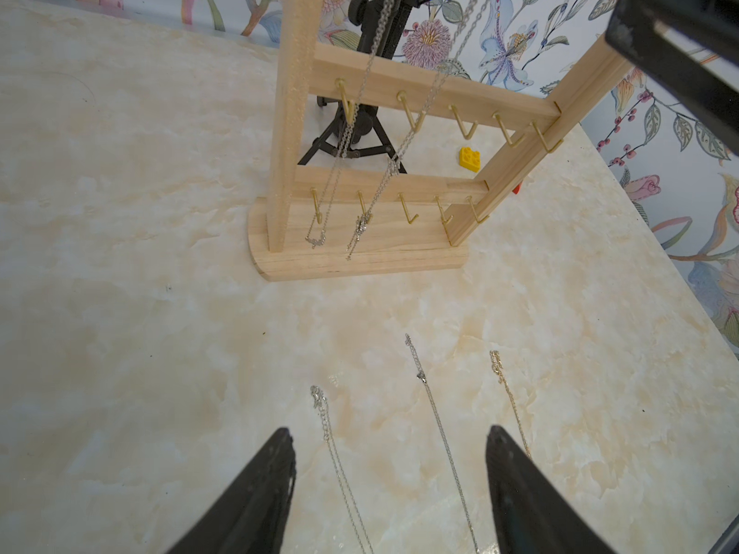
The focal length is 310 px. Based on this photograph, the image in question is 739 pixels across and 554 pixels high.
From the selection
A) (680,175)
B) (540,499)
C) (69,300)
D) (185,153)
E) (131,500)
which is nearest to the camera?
(540,499)

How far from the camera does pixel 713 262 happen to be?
0.560 metres

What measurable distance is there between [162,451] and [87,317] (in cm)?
10.9

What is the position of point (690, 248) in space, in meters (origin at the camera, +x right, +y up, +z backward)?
(0.662, 0.055, -0.589)

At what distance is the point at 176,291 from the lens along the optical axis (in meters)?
0.271

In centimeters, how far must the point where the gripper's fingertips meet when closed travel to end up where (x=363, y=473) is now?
18.8

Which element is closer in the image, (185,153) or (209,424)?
(209,424)

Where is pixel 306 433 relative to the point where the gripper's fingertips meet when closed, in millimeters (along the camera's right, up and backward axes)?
(-56, -68, -159)

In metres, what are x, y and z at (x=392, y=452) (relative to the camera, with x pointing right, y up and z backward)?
(0.021, -0.140, -0.267)

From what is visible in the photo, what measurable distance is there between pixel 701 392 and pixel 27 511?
0.723 metres

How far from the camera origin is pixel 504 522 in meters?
0.081

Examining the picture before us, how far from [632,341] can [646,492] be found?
183 millimetres

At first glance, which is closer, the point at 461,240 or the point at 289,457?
the point at 289,457

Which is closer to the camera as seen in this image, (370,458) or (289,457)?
(289,457)

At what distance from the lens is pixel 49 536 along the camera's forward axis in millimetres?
196

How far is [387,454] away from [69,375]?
235 mm

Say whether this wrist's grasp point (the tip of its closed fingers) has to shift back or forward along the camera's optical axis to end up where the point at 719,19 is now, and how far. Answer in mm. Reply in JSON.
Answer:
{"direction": "back", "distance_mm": 29}

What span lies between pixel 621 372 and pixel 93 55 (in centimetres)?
71.0

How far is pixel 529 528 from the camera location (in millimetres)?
68

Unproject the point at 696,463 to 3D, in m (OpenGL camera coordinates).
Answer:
(0.413, -0.220, -0.365)

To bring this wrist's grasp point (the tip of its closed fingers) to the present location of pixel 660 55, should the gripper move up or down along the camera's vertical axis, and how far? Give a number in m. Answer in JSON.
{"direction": "up", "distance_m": 0.119}

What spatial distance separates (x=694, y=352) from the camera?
0.460 m

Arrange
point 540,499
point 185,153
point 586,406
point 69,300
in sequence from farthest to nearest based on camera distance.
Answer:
point 586,406 > point 185,153 > point 69,300 > point 540,499

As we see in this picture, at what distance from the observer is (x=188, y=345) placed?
0.257 metres

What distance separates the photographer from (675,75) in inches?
3.83

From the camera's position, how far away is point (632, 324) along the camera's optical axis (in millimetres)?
439

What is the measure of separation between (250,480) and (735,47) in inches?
5.92
